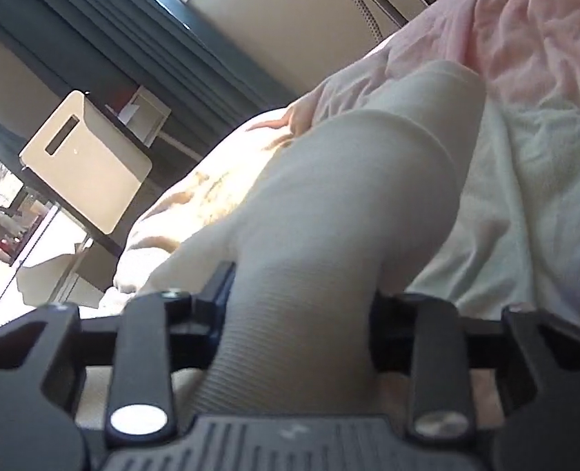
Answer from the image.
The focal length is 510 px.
For point 412,36 and point 96,45, which is farther from the camera?
Point 96,45.
Checking: how far is point 110,246 from my camera right now?
1.39 m.
For point 118,194 and point 512,335, which is farther from the camera?
Point 118,194.
Point 491,55 and point 241,76: which of them is farther from the lens?
Point 241,76.
